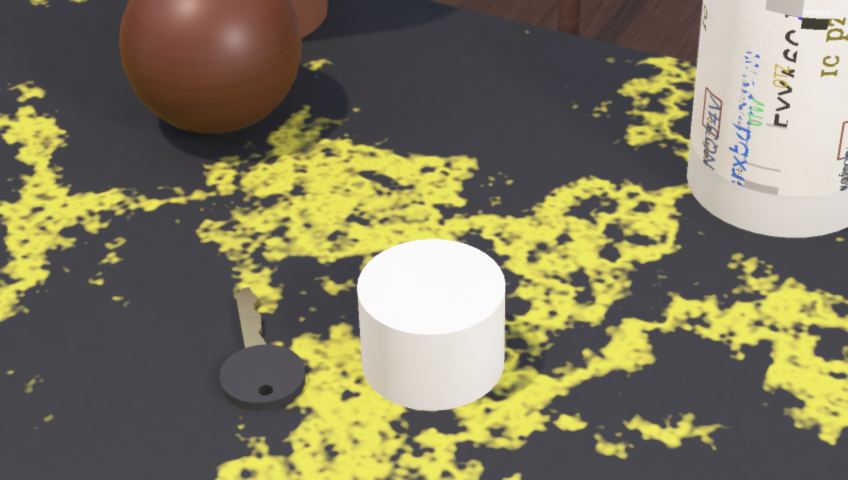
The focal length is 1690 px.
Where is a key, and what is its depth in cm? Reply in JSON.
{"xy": [260, 365], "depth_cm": 44.9}
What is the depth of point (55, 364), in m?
0.455
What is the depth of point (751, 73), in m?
0.464
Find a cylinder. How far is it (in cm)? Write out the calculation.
Position in the image: (432, 324)
Endpoints: (431, 239), (431, 409)
Size in the image = 409 - 239 = 170 px
Physical size ~ 4.6 cm
Depth = focal length * physical size / size in the image = 1690 * 4.6 / 170 = 45.7 cm
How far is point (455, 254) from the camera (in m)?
0.446
